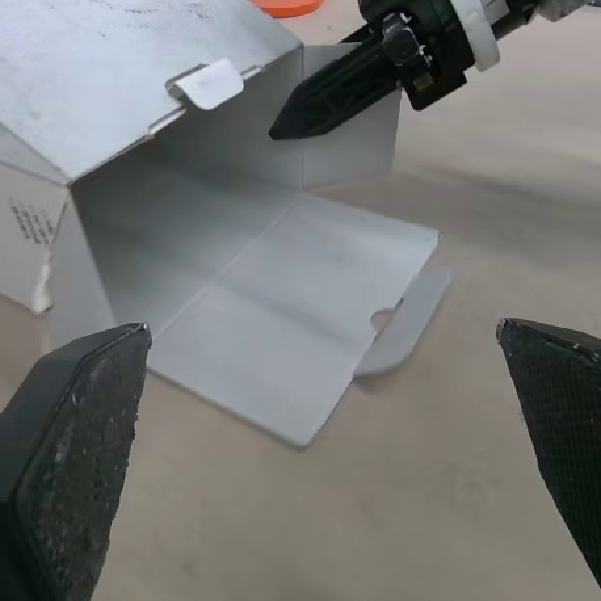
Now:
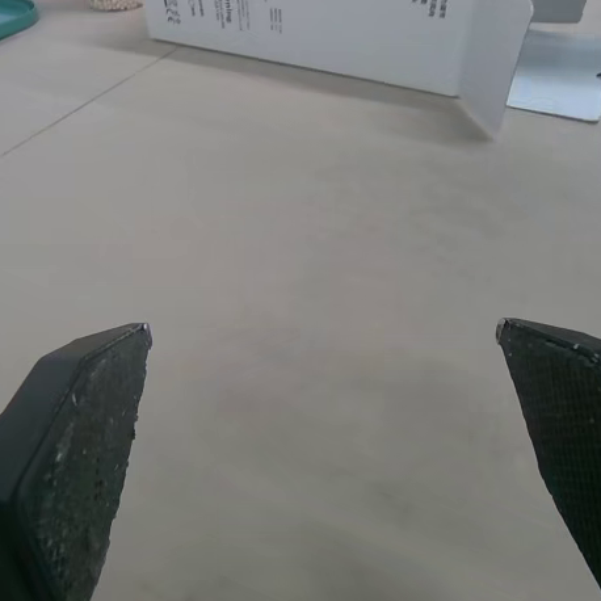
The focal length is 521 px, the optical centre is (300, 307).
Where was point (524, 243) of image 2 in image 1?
[541, 304]
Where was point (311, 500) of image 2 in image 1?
[292, 507]
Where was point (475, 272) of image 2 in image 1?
[487, 326]
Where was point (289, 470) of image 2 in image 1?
[280, 479]
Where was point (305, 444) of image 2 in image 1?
[298, 459]
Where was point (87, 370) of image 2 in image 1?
on the gripper
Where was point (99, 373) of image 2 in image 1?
on the gripper
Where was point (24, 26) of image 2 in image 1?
hidden
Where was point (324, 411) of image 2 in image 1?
[321, 434]
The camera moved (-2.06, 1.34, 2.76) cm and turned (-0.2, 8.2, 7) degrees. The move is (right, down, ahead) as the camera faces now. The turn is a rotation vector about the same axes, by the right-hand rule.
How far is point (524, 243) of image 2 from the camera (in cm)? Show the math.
Match in image 1: (541, 304)
Lens distortion: small
Corrected for the turn = (541, 304) rotated by (0.2, -8.2, -7) degrees = (454, 279)
Parallax in x = 454 − 524 = -70 px
Pixels from centre = 454 − 300 = 154 px
Depth = (focal length × move right − pixels from centre × move ahead) ÷ parallax = (521 × (-2.06) − 154 × 2.76) ÷ (-70) = (-1073.26 − 425.04) ÷ (-70) = -1498.3 ÷ (-70) = 21.4 cm
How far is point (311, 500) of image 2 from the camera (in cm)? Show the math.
Match in image 1: (292, 507)
Lens distortion: small
Corrected for the turn = (292, 507) rotated by (0.2, -8.2, -7) degrees = (242, 511)
Parallax in x = 242 − 311 = -69 px
Pixels from centre = 242 − 300 = -58 px
Depth = (focal length × move right − pixels from centre × move ahead) ÷ parallax = (521 × (-2.06) − (-58) × 2.76) ÷ (-69) = (-1073.26 − (-160.08)) ÷ (-69) = -913.18 ÷ (-69) = 13.2 cm
